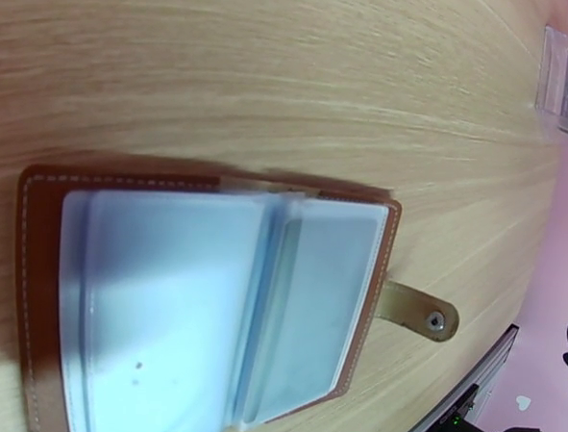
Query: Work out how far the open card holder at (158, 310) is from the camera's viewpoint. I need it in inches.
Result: Depth: 4.2 in.
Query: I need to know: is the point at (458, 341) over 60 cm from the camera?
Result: nope
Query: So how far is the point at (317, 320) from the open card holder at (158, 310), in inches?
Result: Best guess: 2.8 in.
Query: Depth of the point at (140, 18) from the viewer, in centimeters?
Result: Estimated at 9.0 cm.
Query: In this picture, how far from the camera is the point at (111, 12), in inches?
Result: Maybe 3.3 in.
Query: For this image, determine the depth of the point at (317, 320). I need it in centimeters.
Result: It's roughly 15.7 cm from the lens.
